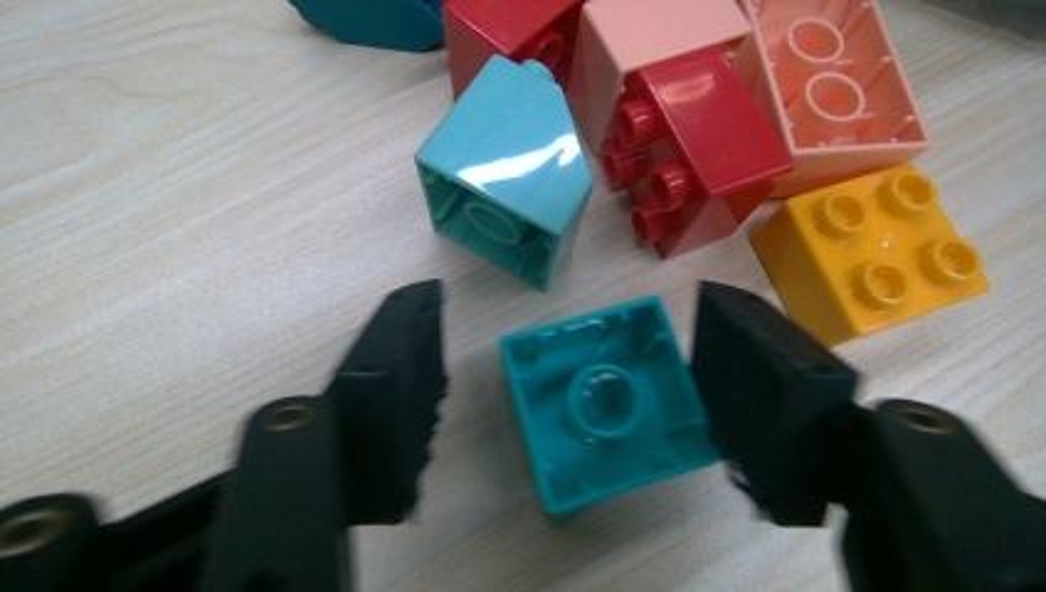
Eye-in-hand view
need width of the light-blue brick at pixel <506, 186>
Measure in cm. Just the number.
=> 3.2
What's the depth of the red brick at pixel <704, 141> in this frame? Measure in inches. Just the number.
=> 4.1
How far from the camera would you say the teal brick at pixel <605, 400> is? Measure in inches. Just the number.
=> 4.1
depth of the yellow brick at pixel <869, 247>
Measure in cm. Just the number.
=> 11.1
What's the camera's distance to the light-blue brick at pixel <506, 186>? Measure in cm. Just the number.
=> 9.9
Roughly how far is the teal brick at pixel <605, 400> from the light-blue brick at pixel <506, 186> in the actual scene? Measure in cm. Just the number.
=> 4.5
